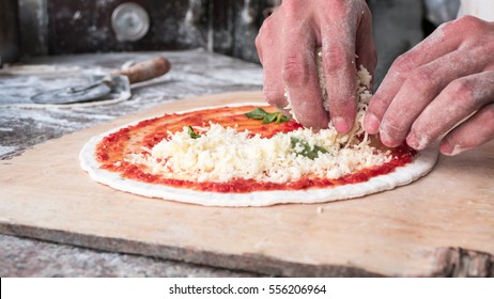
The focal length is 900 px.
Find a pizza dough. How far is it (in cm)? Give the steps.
Position in the image: (257, 197)
Edges: (83, 168), (423, 174)
Apparent span = √((423 − 83)² + (174 − 168)²) = 340 px
Physical span ≈ 29.0 cm
Distance from the camera = focal length × physical span / apparent span = 900 × 29.0 / 340 = 76.8 cm
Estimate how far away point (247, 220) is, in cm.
71.7
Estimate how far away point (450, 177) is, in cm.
82.1
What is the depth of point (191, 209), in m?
0.74
